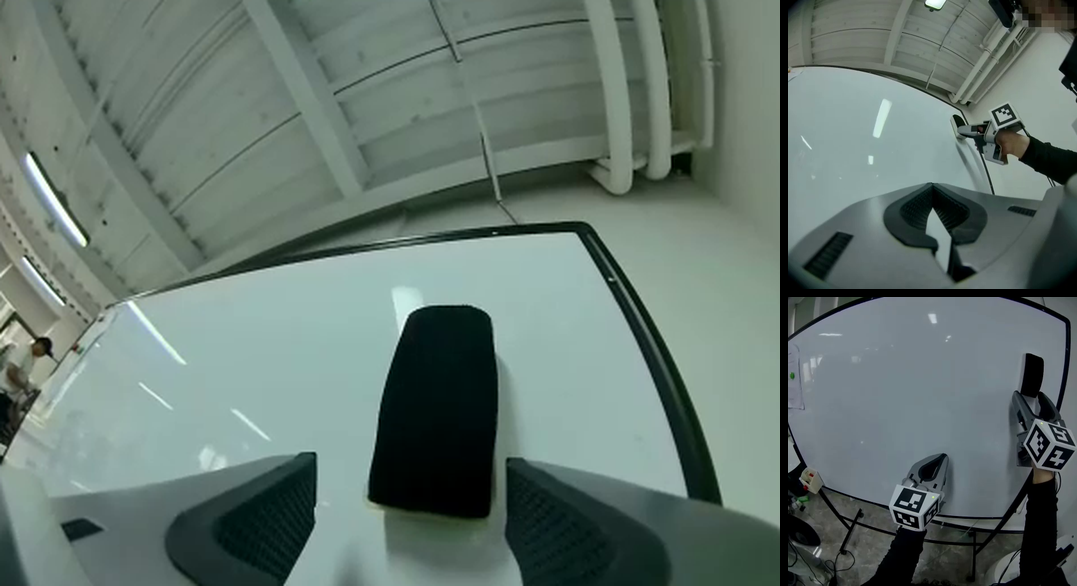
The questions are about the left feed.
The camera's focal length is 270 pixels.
Question: Does a 0.039m opening suffice to grasp the black oblong eraser at (440,393) across its width? True or false?
Answer: False

Question: In this picture, how far from the camera is the black oblong eraser at (440,393)? Round it.
Answer: ~0.13m

